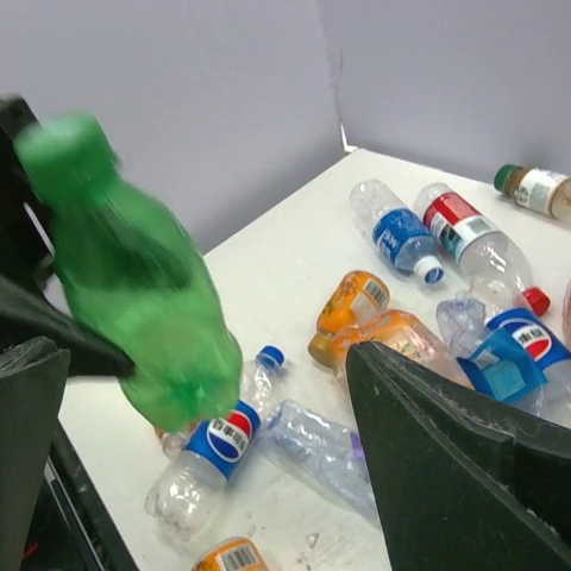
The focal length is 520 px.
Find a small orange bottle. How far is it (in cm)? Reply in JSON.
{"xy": [361, 296], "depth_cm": 60.4}
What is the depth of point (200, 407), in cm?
21.0
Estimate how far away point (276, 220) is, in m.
0.881
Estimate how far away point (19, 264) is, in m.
0.249
